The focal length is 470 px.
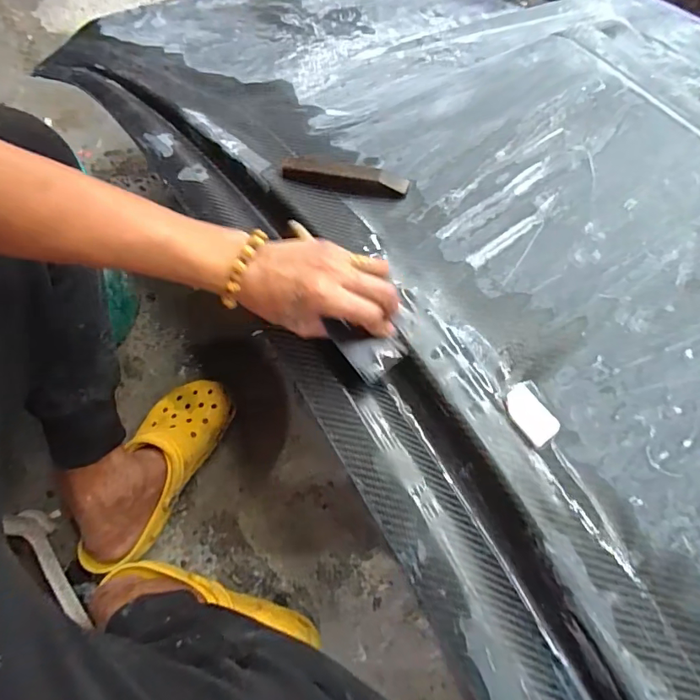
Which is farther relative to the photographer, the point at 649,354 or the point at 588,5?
the point at 588,5

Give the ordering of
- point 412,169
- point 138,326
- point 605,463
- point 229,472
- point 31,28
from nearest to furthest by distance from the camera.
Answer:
point 605,463 → point 412,169 → point 229,472 → point 138,326 → point 31,28

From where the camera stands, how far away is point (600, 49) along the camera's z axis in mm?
499

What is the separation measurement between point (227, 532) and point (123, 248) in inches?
17.73

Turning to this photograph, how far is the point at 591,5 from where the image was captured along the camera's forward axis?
25.46 inches

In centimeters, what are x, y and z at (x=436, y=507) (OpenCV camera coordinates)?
(7.0, 12.1, 39.1)

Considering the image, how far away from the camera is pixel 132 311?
793mm

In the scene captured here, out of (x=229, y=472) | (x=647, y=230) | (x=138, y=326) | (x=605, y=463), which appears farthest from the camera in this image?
(x=138, y=326)

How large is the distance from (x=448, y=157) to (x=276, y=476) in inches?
19.32

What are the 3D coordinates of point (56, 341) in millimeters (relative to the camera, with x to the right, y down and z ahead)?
(-292, -12, 485)

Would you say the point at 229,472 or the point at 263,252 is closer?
the point at 263,252

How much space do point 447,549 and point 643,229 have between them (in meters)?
0.34

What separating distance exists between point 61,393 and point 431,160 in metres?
0.46

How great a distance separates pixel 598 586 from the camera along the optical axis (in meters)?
0.36

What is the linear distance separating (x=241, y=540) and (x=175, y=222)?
1.506ft

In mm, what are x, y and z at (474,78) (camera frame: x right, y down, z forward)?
(150, -328, 527)

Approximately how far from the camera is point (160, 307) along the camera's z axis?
0.83m

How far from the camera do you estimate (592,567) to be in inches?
14.24

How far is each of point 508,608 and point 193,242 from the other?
1.201 feet

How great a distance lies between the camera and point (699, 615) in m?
0.35

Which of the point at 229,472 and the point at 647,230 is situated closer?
the point at 647,230

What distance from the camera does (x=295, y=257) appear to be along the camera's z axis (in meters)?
0.39

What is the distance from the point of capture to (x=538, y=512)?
14.59 inches
